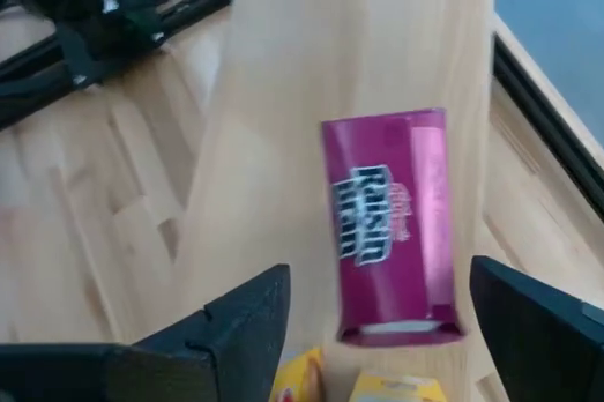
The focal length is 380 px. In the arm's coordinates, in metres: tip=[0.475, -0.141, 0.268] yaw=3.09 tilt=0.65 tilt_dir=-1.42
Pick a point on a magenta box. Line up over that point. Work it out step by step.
Magenta box: at (392, 225)
Spot straight below the gripper: (383, 272)
Offset right in the image: about 0.002 m
Offset up in the image: about 0.012 m
Image right, in the arm's axes = (cos(yaw), sin(yaw)) = (cos(3.09), sin(3.09)) = (-0.999, 0.052)
Image up, in the arm's axes = (-sin(yaw), cos(yaw)) = (-0.052, -0.999)
Move = offset right * image right + offset up * image up = 0.002 * (-0.999, 0.052) + 0.012 * (-0.052, -0.999) = (-0.003, -0.012) m
New position = tip + move = (0.475, -0.141) + (-0.003, -0.012) = (0.472, -0.153) m
Distance to move = sqrt((-0.003)^2 + (-0.012)^2) = 0.012 m
Lined up before the move (within 0.02 m)? 0.012 < 0.02, so yes
